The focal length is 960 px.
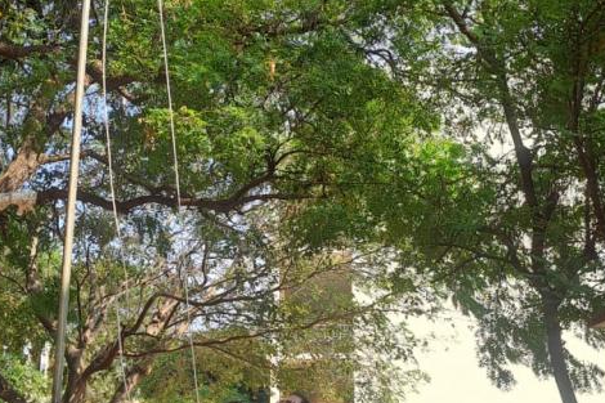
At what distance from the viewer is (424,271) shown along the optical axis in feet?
37.4

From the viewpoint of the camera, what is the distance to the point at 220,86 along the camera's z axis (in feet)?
34.0

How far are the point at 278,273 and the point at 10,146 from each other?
5091 millimetres

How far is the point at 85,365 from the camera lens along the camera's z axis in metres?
20.3

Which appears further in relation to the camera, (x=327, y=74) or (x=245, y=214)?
(x=245, y=214)

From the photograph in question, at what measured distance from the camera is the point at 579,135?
7.45 meters

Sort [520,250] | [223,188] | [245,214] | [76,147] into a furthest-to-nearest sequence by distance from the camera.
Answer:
1. [245,214]
2. [223,188]
3. [520,250]
4. [76,147]

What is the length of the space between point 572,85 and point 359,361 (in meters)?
12.7

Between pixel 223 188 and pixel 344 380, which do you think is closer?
pixel 223 188

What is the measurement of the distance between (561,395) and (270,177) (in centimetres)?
463

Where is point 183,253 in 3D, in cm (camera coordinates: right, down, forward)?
(-182, 79, 1465)

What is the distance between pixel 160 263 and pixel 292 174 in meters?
5.74

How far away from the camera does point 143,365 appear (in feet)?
58.0

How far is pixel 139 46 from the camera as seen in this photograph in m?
9.94

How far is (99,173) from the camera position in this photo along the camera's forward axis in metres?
15.1

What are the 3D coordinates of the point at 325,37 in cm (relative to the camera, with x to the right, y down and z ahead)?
(25, -180, 1064)

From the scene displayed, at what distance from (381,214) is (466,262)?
180cm

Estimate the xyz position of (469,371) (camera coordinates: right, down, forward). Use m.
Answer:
(4.65, 4.74, 26.84)

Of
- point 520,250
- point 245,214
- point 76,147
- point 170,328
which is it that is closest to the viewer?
point 76,147

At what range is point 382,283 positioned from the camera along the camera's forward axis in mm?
17768

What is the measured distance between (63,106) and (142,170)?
62.9 inches

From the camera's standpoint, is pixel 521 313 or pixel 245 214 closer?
pixel 521 313

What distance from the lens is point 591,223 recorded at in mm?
9719
